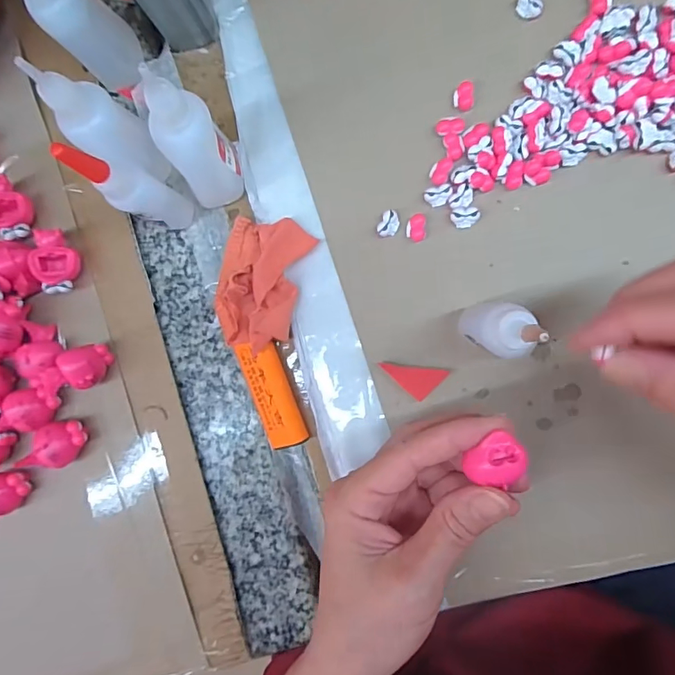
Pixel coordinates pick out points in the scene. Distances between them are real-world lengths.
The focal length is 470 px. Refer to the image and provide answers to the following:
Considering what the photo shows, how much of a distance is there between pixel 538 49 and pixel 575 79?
0.026m

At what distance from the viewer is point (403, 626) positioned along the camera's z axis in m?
0.190

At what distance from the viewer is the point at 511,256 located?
0.836 ft

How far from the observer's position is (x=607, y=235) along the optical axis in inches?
9.71

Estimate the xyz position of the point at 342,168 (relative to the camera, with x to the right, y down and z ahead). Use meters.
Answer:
(0.003, -0.096, 0.266)

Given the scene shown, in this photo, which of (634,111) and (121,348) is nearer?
(634,111)

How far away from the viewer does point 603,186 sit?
245 mm

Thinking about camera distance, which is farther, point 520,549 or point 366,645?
point 520,549

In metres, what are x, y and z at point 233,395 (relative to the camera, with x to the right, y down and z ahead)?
(-0.062, 0.034, 0.279)

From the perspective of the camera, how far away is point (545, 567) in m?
0.262

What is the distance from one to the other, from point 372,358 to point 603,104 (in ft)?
0.563

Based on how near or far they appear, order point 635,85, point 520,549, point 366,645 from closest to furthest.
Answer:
point 366,645, point 635,85, point 520,549

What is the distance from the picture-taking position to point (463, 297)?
25.7 centimetres

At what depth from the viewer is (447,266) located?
25.6 centimetres

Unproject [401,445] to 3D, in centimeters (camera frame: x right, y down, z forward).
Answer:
(2.8, 4.7, 20.4)

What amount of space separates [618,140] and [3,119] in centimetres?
35.6

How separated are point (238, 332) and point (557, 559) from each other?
21.6cm

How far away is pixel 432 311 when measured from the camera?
0.259 meters

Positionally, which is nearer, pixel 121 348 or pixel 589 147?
pixel 589 147

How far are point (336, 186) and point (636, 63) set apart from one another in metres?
0.159

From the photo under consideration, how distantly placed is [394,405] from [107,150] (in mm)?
196

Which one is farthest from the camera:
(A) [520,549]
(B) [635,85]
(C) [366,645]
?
(A) [520,549]

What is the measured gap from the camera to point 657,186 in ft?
0.795
